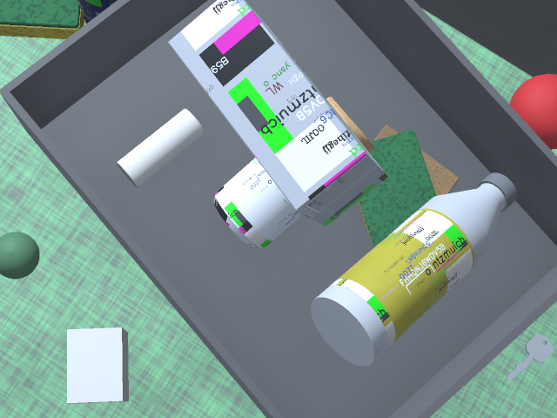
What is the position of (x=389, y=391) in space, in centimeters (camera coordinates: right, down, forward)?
(9.5, 15.7, 85.1)

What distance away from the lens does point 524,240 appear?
34.81 inches

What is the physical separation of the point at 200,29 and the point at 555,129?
33.0 centimetres

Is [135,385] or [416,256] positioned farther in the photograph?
[135,385]

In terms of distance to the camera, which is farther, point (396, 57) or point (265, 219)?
point (396, 57)

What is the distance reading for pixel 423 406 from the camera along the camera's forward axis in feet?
2.481

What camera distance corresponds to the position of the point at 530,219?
0.888 meters

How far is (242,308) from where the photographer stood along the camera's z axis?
85.7cm

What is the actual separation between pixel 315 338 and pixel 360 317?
16.8 cm

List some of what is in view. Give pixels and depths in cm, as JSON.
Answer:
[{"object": "ball", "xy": [17, 255], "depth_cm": 81.8}, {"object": "key", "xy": [533, 353], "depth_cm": 86.5}]

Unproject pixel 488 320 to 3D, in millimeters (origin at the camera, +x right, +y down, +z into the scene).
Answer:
(184, 97, 868)

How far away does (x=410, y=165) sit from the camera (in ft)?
2.724

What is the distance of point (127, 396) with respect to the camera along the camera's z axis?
2.715 ft

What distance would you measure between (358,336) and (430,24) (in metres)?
0.262

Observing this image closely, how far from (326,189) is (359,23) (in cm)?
27.8

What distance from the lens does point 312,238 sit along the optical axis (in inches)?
34.37

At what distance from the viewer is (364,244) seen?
87.5cm

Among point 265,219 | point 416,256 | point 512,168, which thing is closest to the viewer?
point 416,256
